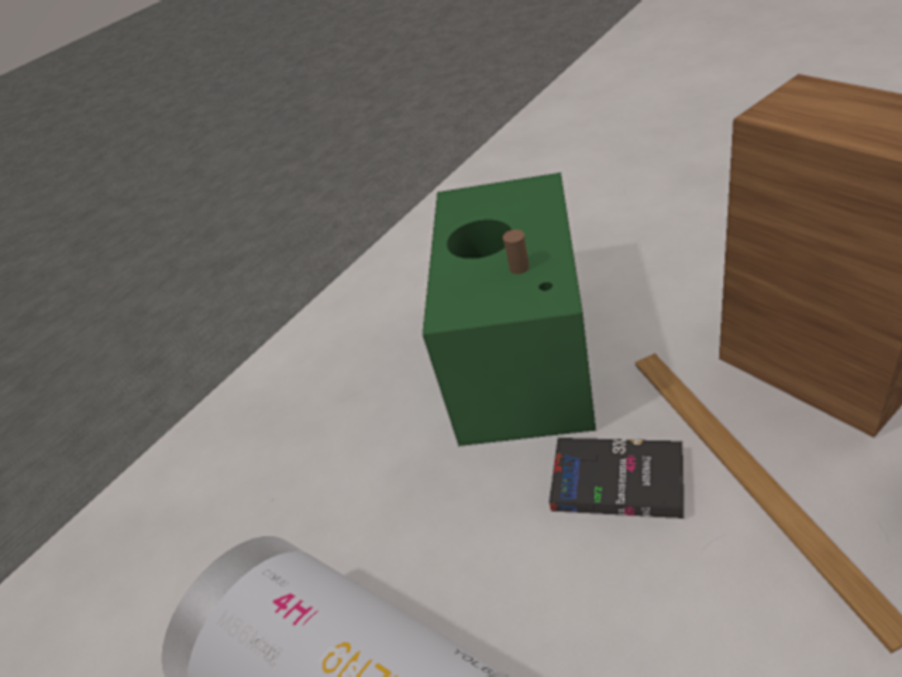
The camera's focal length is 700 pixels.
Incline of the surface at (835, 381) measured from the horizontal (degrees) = 90
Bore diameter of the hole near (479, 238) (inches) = 1.3
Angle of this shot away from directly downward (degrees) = 49
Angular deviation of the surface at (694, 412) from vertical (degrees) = 89
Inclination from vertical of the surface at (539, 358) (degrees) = 0
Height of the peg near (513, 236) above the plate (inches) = 0.7
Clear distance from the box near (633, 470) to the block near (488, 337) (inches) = 0.3
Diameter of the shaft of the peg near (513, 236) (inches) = 0.4
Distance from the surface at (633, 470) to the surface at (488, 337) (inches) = 3.5
